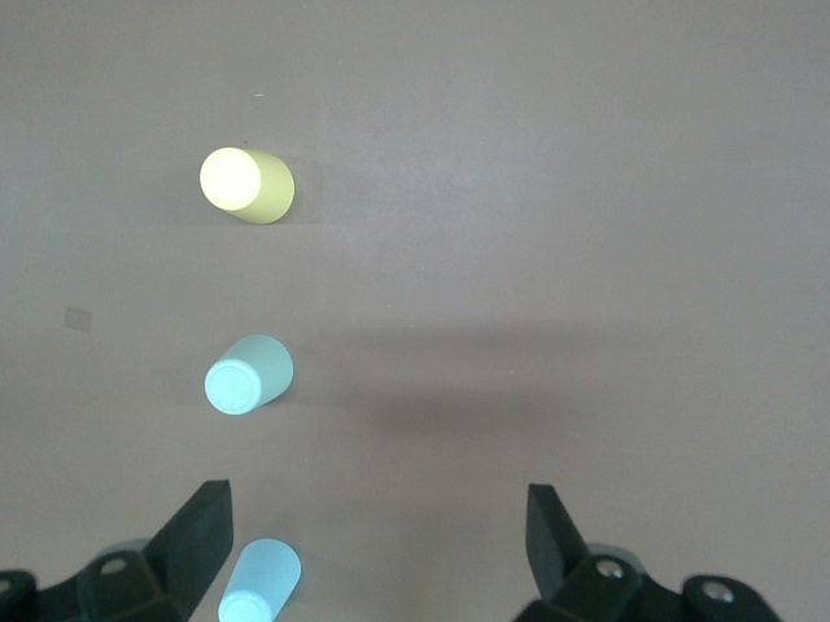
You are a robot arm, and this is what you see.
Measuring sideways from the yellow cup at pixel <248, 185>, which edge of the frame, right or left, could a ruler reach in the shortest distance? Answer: Left
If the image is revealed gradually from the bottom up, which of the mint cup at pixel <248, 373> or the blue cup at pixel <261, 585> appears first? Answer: The blue cup
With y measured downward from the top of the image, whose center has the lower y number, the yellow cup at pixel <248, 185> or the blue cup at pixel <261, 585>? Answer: The yellow cup
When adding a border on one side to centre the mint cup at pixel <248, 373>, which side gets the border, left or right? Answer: Left
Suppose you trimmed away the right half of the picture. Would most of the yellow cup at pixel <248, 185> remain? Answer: Yes
